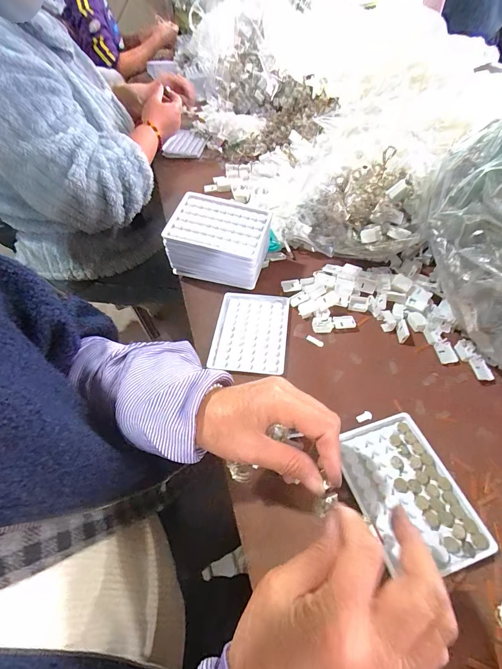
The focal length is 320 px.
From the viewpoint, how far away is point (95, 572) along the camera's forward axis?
0.793 feet

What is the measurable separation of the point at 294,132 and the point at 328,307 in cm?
49.5

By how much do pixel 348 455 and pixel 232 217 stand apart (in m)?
0.336

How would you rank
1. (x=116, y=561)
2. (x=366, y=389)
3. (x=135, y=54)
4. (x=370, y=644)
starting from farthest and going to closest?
(x=135, y=54) → (x=366, y=389) → (x=116, y=561) → (x=370, y=644)

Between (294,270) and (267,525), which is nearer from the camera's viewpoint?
(267,525)

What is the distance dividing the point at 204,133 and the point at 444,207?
26.36 inches

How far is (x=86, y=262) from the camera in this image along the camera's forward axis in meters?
0.719

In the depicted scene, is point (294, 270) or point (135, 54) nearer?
point (294, 270)

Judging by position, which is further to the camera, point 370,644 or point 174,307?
point 174,307

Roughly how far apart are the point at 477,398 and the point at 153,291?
0.680 meters

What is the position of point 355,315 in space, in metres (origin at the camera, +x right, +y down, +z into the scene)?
(0.145, -0.027, 0.439)

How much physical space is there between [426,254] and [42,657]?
596 mm

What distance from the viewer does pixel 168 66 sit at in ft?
3.827

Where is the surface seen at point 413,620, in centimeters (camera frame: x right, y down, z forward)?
(8.6, 15.2, 16.8)

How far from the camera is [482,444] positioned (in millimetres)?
328

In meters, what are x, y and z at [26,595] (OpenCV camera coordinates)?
(-0.135, 0.156, 0.189)

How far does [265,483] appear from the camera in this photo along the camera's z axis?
309mm

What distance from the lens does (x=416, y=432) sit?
0.327 m

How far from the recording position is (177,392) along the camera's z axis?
0.265 m

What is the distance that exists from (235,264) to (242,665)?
374 millimetres

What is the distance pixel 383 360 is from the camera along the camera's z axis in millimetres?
398

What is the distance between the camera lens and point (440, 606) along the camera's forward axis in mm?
171

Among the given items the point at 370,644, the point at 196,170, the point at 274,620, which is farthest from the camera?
the point at 196,170
